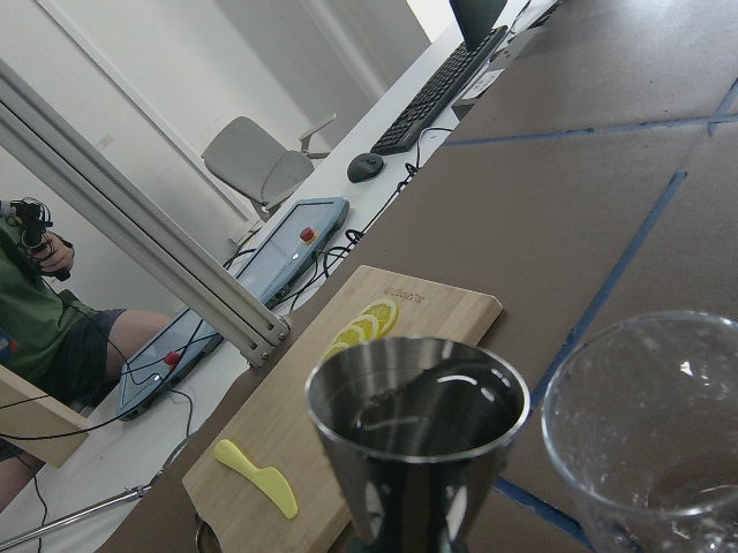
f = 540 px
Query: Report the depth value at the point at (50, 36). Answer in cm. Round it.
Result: 216 cm.
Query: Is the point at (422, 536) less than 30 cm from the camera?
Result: Yep.
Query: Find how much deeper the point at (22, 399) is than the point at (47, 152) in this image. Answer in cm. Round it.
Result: 56 cm.
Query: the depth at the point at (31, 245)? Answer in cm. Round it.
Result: 114 cm.
